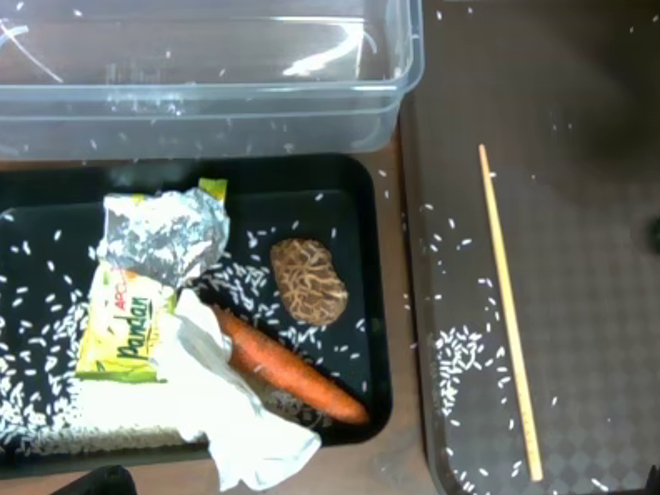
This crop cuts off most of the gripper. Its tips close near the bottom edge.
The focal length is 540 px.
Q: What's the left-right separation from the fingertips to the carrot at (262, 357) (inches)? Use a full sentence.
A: The TCP must translate sideways to align with the carrot at (262, 357), by 3.2 in left.
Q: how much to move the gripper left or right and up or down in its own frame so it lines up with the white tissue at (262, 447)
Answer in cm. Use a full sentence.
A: In the gripper frame, pointing the fingers straight at the white tissue at (262, 447) calls for a shift of 7.1 cm left and 12.8 cm down.
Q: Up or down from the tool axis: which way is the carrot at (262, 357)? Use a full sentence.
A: To aim directly at the carrot at (262, 357), the end effector must shift, in its own frame, down.
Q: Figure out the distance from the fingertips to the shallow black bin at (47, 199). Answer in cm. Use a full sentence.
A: The shallow black bin at (47, 199) is located 37.1 cm from the end effector's fingertips.
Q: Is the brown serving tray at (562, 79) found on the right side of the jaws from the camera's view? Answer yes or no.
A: yes
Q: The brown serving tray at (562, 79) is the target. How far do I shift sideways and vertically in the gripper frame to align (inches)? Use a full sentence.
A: The in-plane displacement from the gripper axis to the brown serving tray at (562, 79) amounts to 5.2 in right and 1.6 in up.
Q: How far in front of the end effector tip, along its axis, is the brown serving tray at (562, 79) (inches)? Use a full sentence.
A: The forward offset of the brown serving tray at (562, 79) from the gripper's fingertips along the tool axis is 15.2 in.
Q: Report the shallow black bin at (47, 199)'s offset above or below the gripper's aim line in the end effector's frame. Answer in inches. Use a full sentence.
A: The up/down offset of the shallow black bin at (47, 199) from the tool axis, in gripper coordinates, is 1.1 in down.
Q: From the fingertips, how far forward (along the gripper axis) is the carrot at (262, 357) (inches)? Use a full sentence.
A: Along the tool axis, the carrot at (262, 357) sits beyond the tool tip by 8.5 in.
